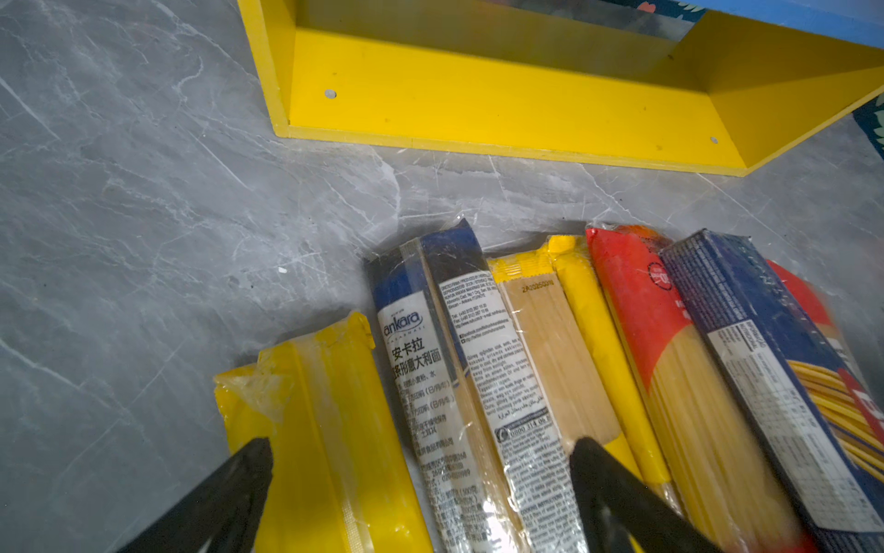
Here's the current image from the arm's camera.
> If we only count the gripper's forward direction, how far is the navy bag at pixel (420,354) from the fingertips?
~8.2 cm
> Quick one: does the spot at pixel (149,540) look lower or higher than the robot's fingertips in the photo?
lower
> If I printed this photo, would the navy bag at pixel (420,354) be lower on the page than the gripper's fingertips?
no
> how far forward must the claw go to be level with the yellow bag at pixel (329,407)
~5.8 cm
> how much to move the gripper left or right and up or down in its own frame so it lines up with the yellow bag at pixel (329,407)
4.9 cm to the left and 4.3 cm down
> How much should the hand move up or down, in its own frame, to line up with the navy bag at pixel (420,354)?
3.0 cm down
